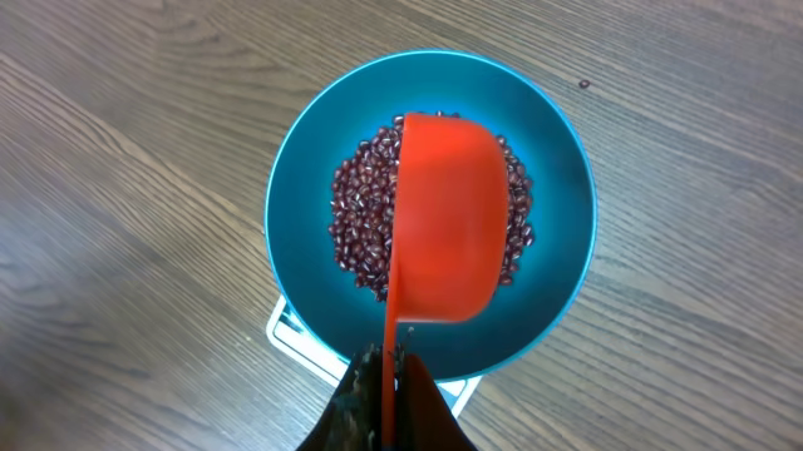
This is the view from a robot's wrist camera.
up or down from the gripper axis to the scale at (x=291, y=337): Down
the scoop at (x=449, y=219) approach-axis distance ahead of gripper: 17mm
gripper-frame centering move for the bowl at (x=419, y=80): Right by 11mm; up by 50mm
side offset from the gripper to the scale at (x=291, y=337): Left by 81mm
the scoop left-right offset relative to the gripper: Right by 12mm
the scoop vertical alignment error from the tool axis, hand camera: Up by 32mm
